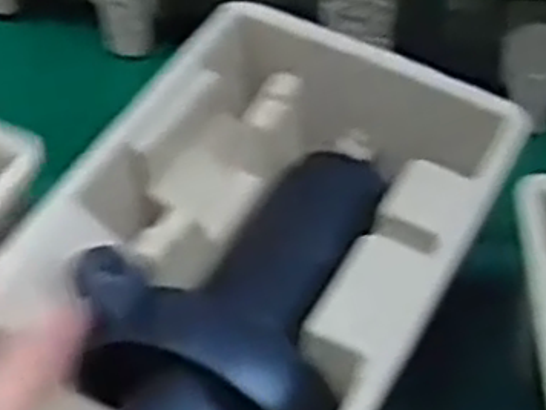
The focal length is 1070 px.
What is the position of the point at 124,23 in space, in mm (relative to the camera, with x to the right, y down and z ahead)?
(-80, -98, 592)

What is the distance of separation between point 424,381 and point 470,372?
0.064 feet

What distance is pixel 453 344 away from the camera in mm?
438

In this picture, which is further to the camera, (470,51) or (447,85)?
(470,51)

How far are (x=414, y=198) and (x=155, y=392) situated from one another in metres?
0.119

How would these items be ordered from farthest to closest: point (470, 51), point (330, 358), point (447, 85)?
point (470, 51) > point (447, 85) > point (330, 358)

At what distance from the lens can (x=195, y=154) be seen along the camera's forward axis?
46.2 cm

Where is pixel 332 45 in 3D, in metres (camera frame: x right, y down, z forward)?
(0.026, -0.070, 0.471)

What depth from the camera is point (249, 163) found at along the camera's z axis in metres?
0.454

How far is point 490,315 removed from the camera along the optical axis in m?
0.434

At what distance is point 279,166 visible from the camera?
0.462 m

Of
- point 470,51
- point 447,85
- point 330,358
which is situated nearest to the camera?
point 330,358

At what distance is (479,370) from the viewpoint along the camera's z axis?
1.420 feet

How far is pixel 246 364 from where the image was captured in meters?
0.377

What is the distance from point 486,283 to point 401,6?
165 mm

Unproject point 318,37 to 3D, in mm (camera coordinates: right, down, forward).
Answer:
(20, -74, 471)

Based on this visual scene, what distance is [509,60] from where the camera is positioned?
1.814ft

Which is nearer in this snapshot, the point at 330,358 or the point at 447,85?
the point at 330,358

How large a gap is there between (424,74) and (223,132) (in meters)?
0.090

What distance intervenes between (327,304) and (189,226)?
2.46 inches

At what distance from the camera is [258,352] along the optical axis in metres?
0.381

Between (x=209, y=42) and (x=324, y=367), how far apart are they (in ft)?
0.544
